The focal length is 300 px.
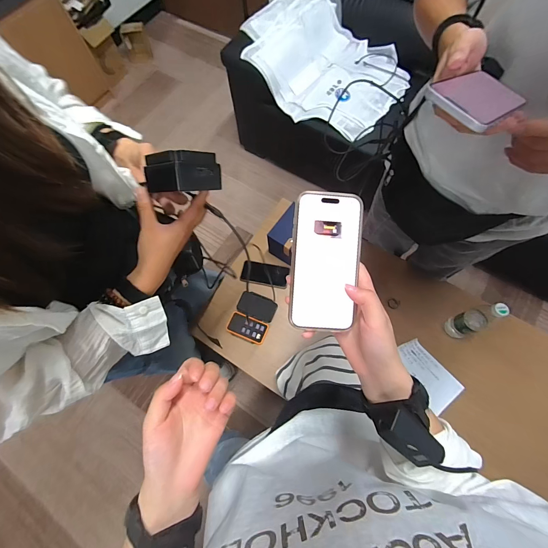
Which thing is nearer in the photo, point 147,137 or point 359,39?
point 359,39

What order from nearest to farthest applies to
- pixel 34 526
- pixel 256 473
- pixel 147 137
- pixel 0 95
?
pixel 0 95 < pixel 256 473 < pixel 34 526 < pixel 147 137

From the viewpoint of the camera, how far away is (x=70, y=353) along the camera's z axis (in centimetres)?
38.3

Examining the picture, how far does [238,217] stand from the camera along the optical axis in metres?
1.69

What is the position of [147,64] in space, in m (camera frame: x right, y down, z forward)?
(-0.890, -1.471, 2.094)

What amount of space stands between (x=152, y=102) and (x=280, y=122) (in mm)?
1187

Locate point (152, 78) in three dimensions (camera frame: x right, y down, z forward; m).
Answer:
(-0.855, -1.375, 2.106)

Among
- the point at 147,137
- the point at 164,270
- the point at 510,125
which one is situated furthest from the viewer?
the point at 147,137

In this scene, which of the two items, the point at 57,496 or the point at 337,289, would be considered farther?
the point at 57,496

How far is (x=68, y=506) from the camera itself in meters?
1.31

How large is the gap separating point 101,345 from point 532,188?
2.301 ft

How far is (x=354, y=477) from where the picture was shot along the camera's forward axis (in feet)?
1.01

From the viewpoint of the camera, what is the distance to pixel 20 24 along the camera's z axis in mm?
1409

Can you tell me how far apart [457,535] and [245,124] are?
1.72 m

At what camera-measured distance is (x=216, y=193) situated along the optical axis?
165.4cm

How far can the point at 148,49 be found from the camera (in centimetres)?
208.1

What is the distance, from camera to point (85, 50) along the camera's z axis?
1.69 meters

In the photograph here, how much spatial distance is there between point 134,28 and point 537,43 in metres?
2.50

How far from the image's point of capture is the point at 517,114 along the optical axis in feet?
1.01

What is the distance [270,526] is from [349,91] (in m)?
1.51

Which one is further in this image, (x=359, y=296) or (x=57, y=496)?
(x=57, y=496)

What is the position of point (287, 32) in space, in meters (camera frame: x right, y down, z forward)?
(0.060, -1.067, 1.317)

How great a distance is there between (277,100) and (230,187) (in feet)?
1.79
